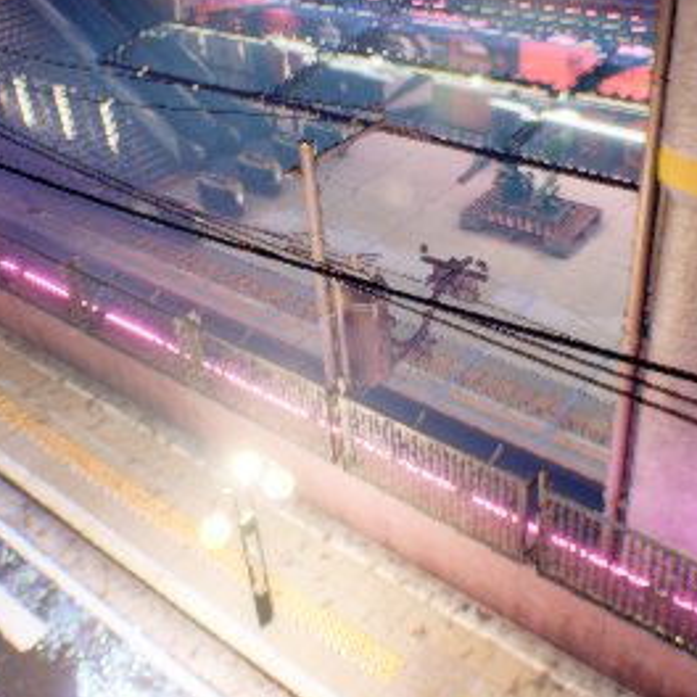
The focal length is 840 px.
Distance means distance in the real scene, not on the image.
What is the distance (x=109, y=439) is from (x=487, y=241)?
58.8 ft

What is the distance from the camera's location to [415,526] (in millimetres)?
9885

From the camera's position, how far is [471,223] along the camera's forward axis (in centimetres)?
2817

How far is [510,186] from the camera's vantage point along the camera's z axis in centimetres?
2729

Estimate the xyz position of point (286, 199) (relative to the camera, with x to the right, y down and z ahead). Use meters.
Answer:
(-2.31, -5.74, 31.36)

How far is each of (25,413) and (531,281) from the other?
16.7m

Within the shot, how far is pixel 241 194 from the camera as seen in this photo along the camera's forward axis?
2970cm

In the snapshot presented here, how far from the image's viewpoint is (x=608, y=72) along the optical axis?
20.9 metres

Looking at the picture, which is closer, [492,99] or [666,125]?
[666,125]

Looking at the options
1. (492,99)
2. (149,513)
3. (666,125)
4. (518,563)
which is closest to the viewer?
(666,125)

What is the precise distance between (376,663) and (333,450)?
7.56 feet

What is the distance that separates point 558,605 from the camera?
895 cm

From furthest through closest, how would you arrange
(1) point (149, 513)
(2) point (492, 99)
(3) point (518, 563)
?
(2) point (492, 99) > (1) point (149, 513) > (3) point (518, 563)

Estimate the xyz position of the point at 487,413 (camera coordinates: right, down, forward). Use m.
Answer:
(3.47, 1.50, 21.29)

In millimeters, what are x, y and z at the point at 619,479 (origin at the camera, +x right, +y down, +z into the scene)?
(3272, 1515, 10366)

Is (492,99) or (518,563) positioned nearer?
(518,563)

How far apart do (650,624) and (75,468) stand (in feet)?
25.6

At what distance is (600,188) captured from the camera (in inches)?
1184

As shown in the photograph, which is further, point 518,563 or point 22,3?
point 22,3

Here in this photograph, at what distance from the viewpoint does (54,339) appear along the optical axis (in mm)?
13884

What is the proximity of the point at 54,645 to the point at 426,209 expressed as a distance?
22242 mm

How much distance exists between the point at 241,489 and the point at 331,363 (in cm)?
249

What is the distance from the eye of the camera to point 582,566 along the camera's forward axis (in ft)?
29.3
